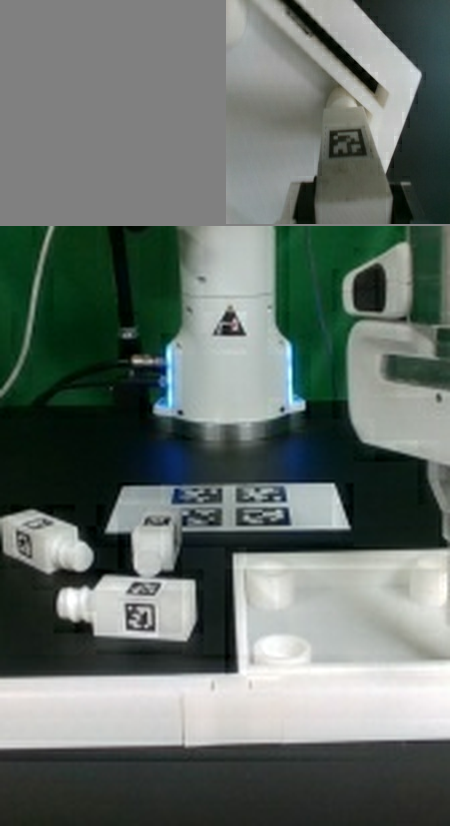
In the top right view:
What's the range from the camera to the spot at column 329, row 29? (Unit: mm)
About 121 mm.
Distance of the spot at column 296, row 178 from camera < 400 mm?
yes
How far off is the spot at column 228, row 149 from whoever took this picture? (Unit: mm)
Approximately 160 mm.
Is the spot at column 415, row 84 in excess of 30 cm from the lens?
no
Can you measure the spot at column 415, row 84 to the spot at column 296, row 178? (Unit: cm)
Just about 12.7 cm.
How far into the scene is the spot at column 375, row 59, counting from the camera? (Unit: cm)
Maybe 12.7 cm.
